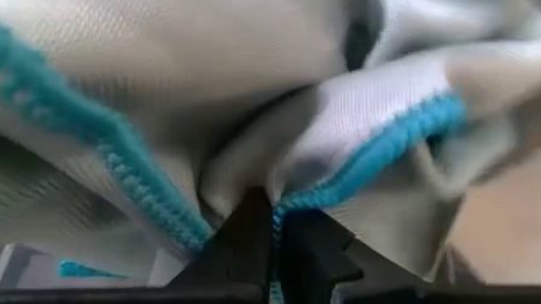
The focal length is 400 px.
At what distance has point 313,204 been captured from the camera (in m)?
0.092

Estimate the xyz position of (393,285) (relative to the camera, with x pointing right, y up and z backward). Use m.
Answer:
(0.018, -0.019, -0.060)

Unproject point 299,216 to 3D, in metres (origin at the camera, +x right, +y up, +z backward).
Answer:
(0.006, -0.014, -0.086)

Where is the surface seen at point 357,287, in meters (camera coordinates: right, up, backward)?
(0.012, -0.019, -0.058)

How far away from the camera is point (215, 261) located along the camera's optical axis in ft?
0.214

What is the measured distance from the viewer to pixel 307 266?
0.238ft

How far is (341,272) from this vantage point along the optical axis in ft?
0.209

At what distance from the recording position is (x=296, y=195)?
95mm

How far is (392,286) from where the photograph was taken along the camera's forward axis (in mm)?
59

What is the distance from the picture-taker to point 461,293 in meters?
0.036

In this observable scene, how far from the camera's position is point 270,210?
8.9cm

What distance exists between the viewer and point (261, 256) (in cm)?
6.8
